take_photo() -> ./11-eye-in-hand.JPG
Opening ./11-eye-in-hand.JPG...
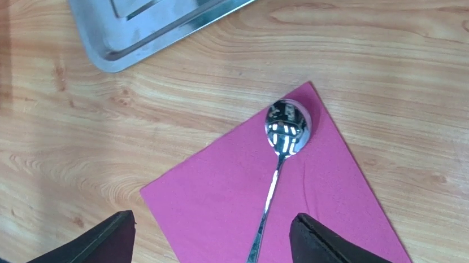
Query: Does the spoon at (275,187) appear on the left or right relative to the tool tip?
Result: Right.
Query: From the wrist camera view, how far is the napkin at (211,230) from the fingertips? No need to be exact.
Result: 20 cm.
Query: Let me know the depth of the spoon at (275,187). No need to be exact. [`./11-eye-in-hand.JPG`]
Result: 30 cm.
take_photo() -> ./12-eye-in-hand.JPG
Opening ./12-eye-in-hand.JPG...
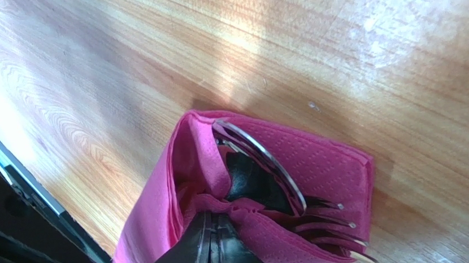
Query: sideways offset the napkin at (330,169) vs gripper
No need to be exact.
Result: Right: 3 cm.
